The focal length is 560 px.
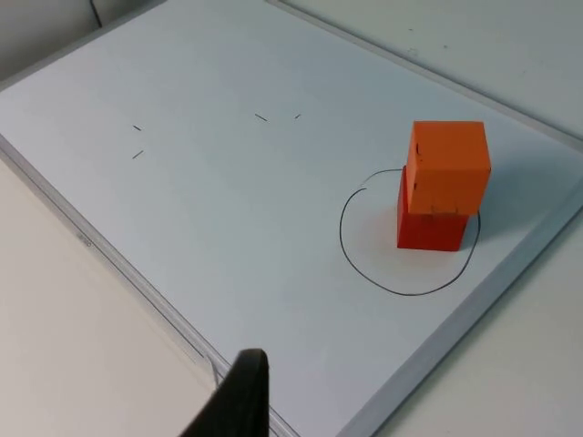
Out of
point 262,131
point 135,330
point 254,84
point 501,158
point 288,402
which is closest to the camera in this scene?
point 288,402

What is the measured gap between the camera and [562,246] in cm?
46.5

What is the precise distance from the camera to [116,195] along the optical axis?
0.539 meters

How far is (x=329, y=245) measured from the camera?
0.478 m

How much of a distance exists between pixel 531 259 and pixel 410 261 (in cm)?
9.6

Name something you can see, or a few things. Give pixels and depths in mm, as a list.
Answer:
- orange cube (447,168): 387 mm

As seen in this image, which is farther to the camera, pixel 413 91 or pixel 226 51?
pixel 226 51

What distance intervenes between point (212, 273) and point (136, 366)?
9.5 cm

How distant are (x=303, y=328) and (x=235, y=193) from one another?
158 millimetres

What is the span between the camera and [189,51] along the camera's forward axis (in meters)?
0.680

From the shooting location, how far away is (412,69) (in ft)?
2.028

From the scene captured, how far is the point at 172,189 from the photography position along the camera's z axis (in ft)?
1.761

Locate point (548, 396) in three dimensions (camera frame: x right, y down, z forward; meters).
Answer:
(0.176, 0.116, 0.389)

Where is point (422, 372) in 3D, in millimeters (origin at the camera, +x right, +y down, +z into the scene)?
(91, 103, 402)

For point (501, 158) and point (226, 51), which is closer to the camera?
point (501, 158)

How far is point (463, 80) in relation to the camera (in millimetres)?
611

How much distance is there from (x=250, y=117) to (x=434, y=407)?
1.135 feet

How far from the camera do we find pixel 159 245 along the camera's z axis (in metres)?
0.496
